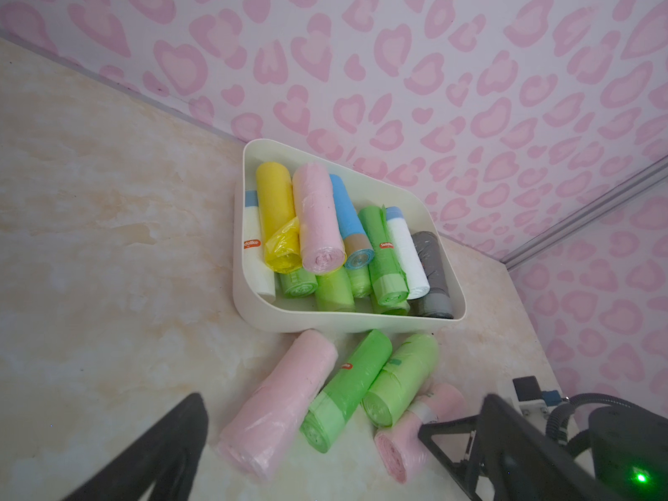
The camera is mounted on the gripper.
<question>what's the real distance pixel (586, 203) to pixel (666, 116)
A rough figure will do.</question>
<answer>About 206 mm apart.</answer>
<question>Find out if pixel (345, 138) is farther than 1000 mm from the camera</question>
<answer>no</answer>
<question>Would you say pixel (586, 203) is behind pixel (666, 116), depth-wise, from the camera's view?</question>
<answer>yes</answer>
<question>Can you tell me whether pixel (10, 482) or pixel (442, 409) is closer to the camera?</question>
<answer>Pixel (10, 482), it seems.</answer>
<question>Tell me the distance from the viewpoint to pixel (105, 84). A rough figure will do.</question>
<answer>Close to 412 mm.</answer>
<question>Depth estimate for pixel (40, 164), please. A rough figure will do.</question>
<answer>314 mm, roughly.</answer>
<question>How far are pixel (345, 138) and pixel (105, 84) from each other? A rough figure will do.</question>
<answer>Roughly 370 mm in a straight line.</answer>
